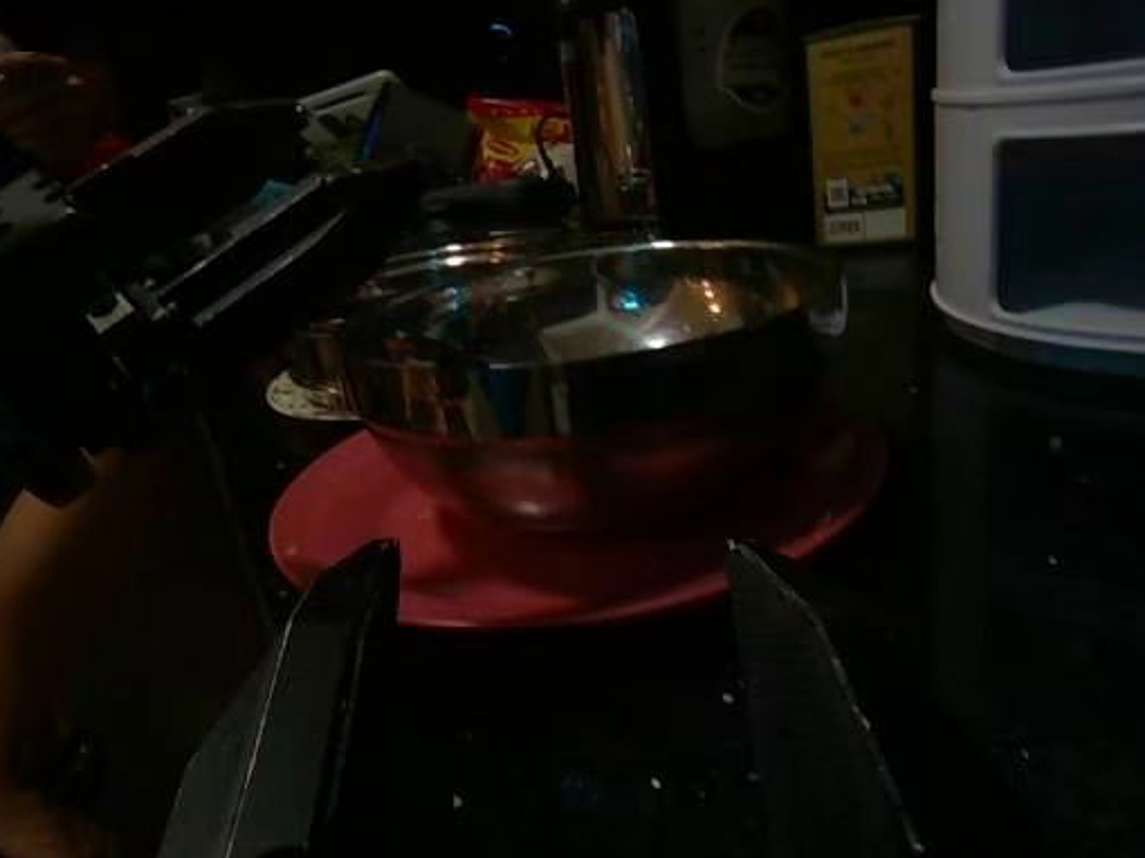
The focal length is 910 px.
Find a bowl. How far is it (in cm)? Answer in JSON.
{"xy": [616, 385], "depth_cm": 23.6}
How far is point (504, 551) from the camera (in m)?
0.29
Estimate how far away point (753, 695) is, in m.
0.10
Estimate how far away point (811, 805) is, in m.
0.08
